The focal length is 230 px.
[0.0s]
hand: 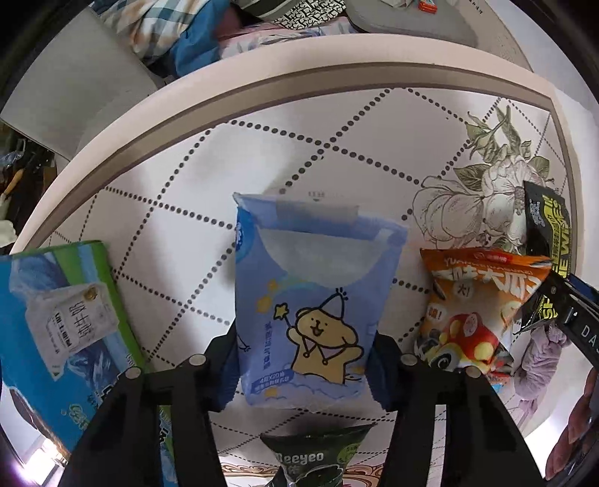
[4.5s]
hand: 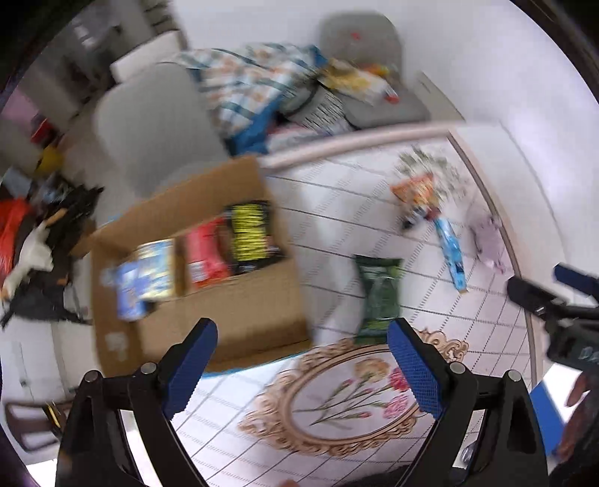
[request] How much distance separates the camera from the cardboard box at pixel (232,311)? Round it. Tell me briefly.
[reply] The depth is 33 cm.
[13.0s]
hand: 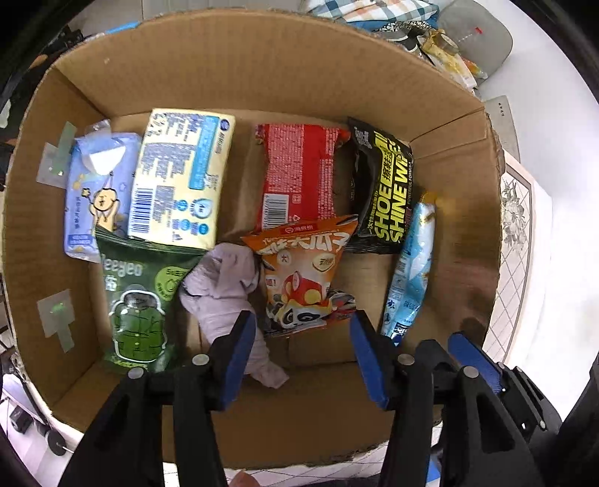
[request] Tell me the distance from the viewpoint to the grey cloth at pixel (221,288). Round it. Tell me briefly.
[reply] 15 cm.
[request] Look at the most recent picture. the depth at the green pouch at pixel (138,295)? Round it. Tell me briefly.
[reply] About 12 cm from the camera.
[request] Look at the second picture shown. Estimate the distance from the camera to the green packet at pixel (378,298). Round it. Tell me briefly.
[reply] About 29 cm from the camera.
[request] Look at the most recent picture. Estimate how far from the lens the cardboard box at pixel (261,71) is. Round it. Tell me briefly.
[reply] Somewhere near 12 cm.
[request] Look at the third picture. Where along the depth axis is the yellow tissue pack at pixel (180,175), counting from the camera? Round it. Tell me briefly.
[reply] It's roughly 12 cm from the lens.
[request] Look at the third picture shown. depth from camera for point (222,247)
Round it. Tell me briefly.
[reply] It's about 15 cm away.
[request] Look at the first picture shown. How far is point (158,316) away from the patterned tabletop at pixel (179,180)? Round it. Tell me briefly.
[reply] Approximately 7 cm.
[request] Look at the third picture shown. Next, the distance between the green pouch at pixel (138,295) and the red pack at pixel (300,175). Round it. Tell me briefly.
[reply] Estimated: 14 cm.
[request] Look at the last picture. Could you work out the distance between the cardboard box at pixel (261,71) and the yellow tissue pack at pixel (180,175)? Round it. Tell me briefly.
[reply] Close to 9 cm.
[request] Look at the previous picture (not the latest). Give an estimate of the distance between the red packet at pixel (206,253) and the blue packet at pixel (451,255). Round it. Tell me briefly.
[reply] Looks like 39 cm.
